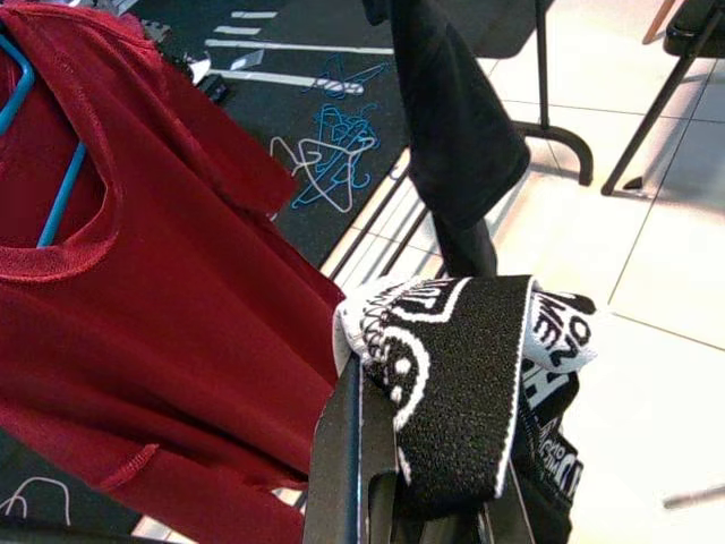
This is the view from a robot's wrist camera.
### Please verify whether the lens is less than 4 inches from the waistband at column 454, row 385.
yes

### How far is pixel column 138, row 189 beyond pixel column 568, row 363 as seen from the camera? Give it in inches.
~9.9 inches

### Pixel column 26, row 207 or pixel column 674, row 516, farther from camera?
pixel column 674, row 516

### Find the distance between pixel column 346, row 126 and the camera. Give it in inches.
~60.1 inches

